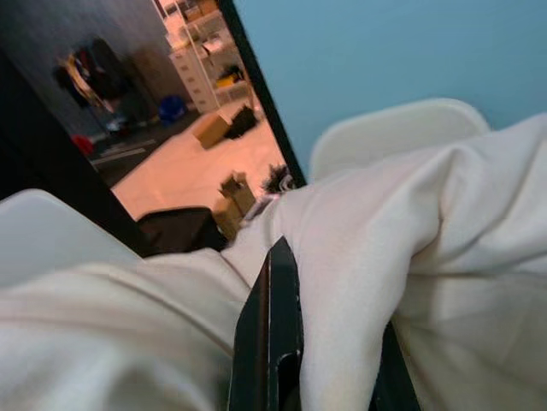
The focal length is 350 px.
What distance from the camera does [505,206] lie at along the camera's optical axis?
7.8cm

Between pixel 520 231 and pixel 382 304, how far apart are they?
0.039 m

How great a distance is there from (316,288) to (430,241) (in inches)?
1.12

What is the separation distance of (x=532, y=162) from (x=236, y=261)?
0.091 m

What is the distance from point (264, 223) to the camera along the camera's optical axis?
12.9 cm

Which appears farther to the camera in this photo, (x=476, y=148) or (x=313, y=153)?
(x=313, y=153)

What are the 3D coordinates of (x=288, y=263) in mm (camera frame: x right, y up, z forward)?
(3, -14, 82)

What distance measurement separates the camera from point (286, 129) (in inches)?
21.90

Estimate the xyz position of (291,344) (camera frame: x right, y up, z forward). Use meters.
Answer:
(0.003, -0.026, 0.064)

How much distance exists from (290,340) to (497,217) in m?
0.054

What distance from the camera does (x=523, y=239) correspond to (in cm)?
7.7

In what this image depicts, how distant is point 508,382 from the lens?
8.6 cm

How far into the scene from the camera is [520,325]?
84mm

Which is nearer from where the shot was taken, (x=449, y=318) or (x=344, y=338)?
(x=344, y=338)

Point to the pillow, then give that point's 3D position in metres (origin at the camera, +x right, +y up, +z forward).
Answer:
(409, 232), at (0.028, -0.006, 0.070)

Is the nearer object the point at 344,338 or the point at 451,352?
the point at 344,338

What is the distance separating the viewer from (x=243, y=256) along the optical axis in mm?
124

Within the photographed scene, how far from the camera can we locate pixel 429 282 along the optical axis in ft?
0.284
